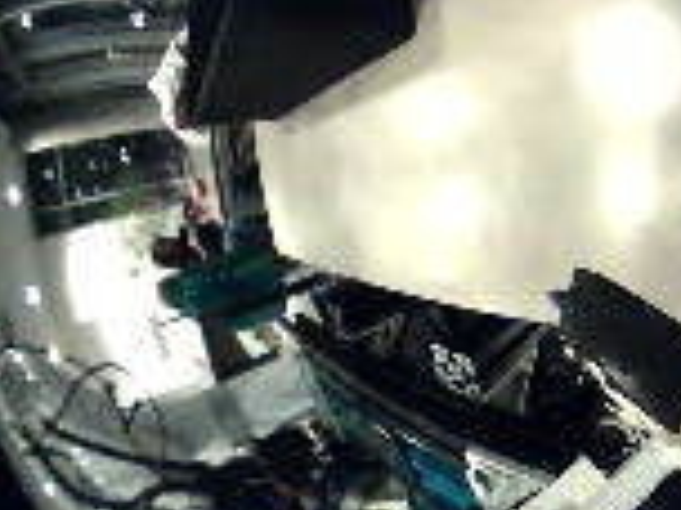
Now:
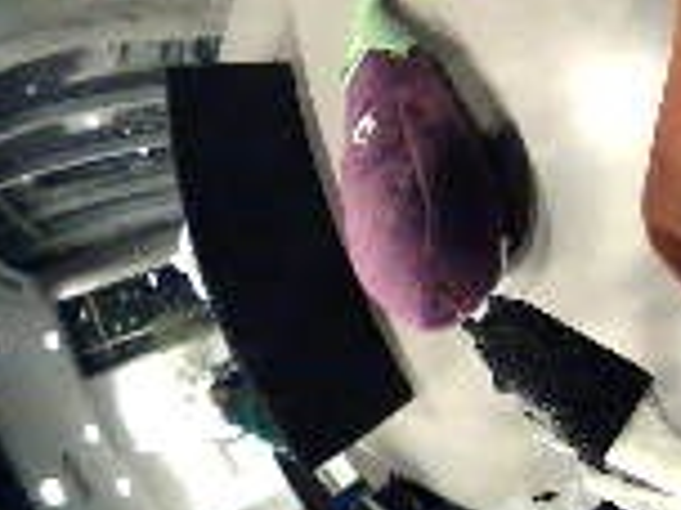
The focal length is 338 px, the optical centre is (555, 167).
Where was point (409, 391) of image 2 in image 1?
[411, 20]
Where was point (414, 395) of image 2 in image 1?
[413, 30]
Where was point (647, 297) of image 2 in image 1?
out of view
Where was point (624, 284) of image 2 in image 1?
out of view
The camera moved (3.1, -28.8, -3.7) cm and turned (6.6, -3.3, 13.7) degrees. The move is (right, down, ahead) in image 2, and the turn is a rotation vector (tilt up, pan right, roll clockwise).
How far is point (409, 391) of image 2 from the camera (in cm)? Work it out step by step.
Same point in image 1: (411, 20)
Lens distortion: too large to triangulate
Depth ≈ 29.0 cm
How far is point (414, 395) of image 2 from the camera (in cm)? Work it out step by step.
Same point in image 1: (413, 30)
Lens distortion: too large to triangulate
Depth ≈ 29.2 cm
